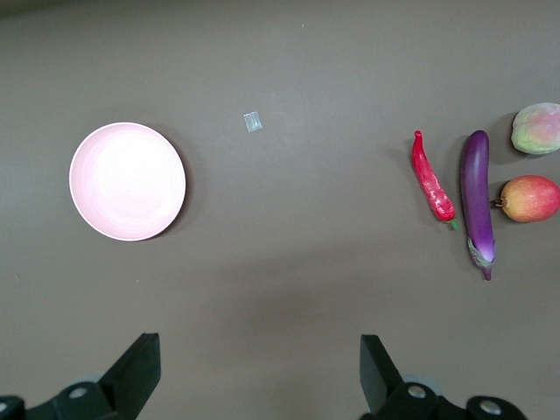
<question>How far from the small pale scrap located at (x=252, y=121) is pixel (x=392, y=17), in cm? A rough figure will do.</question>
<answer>~28 centimeters</answer>
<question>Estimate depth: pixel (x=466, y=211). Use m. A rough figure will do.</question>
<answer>Close to 0.55 meters.</answer>
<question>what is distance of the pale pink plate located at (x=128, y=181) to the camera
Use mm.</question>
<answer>Depth: 583 millimeters.</answer>
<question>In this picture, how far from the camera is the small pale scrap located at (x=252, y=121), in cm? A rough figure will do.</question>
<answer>The depth is 57 centimeters.</answer>
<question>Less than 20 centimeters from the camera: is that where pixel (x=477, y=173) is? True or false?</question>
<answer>False</answer>
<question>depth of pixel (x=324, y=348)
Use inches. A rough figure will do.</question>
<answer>Roughly 24 inches from the viewpoint.</answer>
